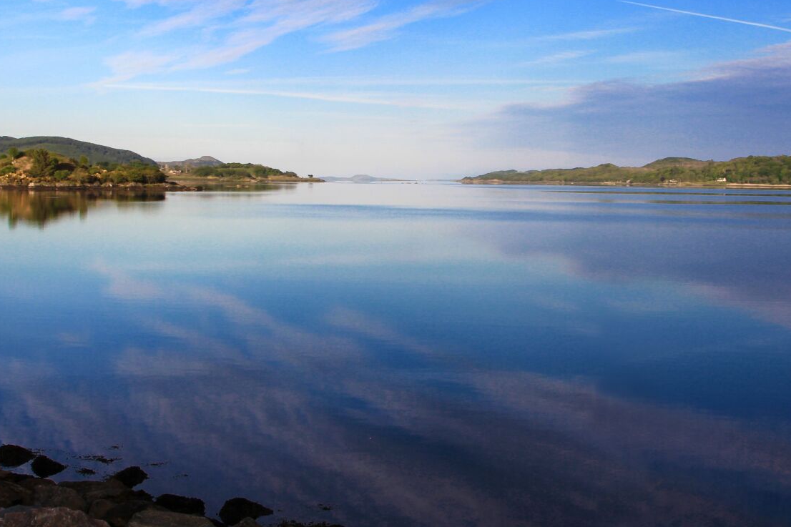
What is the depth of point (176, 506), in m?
5.50
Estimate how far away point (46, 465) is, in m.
6.22
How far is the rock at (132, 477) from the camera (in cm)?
603.1
